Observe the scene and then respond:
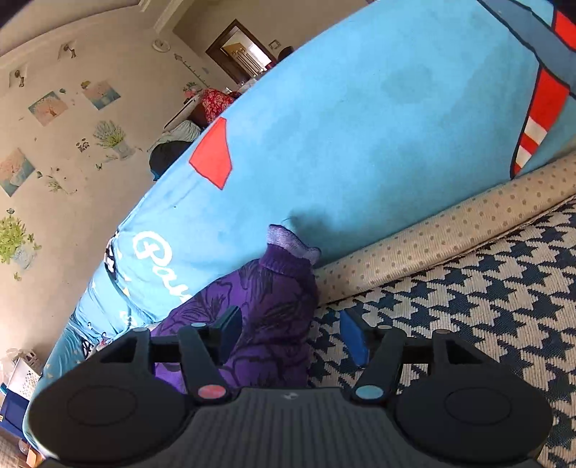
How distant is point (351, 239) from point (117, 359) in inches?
7.30

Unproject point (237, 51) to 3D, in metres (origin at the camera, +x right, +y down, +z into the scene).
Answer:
(-0.878, -3.340, 3.558)

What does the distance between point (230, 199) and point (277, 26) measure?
14.002ft

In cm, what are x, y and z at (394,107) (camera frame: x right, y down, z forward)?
(7.0, -9.6, 15.2)

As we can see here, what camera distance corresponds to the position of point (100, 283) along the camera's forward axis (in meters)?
0.481

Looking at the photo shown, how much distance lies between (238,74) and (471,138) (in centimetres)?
464.4

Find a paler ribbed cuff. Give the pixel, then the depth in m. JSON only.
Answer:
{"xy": [288, 241], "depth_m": 0.198}

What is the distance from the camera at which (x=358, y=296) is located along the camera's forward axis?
199 mm

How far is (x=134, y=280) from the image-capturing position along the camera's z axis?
0.391 m

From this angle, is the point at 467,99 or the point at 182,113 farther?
the point at 182,113

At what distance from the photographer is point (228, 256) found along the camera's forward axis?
0.908ft

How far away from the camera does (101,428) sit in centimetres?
3.6

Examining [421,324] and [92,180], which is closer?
[421,324]

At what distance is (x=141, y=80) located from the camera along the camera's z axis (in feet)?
6.829

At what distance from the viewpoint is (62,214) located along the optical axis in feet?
4.617

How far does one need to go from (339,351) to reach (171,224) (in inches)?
9.06

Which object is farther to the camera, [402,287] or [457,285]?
[402,287]

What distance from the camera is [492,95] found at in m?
0.117
